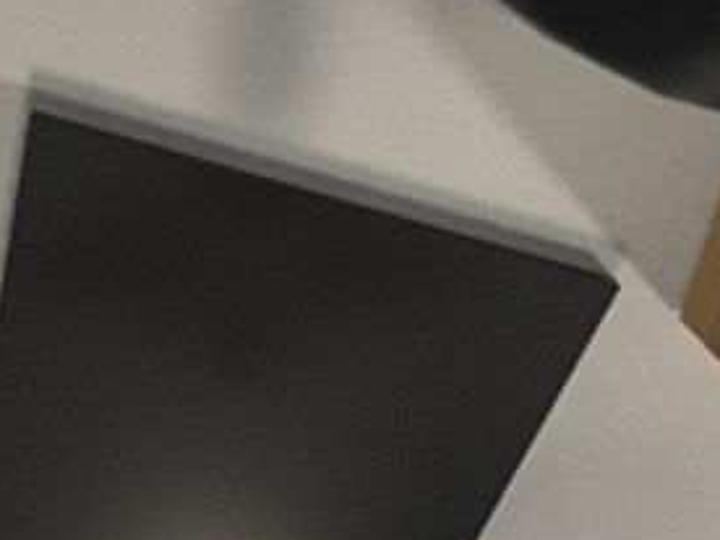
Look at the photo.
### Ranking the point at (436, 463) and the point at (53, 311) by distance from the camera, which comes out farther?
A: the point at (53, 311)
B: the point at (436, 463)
B: the point at (436, 463)

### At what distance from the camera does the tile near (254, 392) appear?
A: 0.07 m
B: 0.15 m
B: 0.15 m

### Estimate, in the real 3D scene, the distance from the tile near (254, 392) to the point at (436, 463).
0.04 m

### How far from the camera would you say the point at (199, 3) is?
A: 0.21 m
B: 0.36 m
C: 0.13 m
C: 0.13 m

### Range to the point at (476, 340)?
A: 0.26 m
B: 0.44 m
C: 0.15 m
C: 0.15 m

